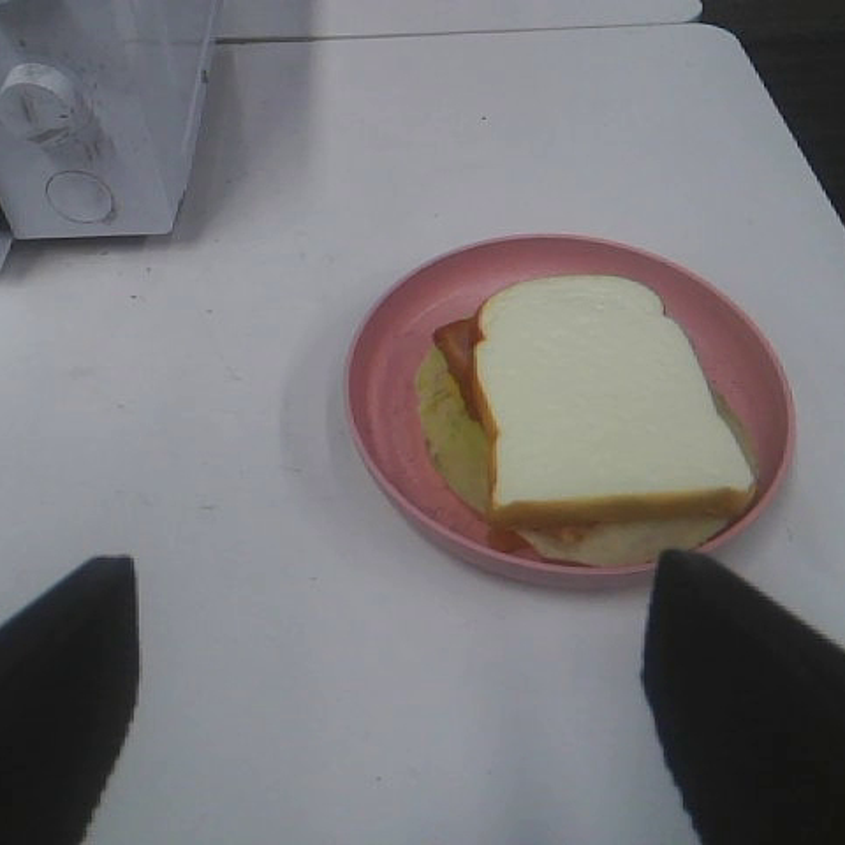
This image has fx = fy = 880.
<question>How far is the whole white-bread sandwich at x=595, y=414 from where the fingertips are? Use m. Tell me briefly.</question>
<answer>About 0.280 meters.</answer>
